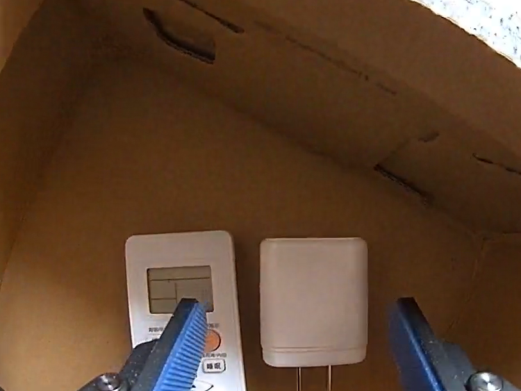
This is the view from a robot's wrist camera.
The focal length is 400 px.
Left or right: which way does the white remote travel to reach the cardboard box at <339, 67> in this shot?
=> Right
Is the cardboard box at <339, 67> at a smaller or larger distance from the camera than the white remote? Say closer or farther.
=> Closer
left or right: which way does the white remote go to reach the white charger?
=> Right
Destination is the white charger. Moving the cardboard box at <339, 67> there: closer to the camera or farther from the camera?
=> Farther
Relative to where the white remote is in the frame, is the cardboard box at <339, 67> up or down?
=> Up
